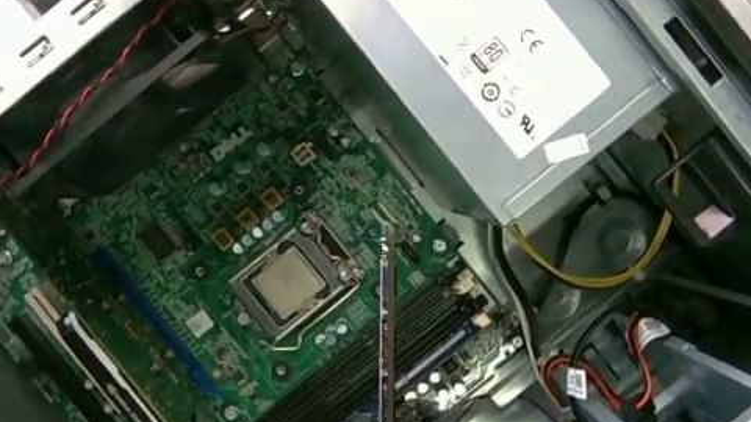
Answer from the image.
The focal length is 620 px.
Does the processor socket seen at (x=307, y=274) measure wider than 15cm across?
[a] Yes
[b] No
b
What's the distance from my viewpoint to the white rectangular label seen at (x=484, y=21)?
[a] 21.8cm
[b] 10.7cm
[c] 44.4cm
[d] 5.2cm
a
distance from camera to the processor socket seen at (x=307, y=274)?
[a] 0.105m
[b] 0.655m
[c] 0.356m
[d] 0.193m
c
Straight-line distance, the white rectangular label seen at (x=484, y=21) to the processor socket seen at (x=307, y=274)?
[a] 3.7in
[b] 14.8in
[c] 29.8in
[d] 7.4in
d
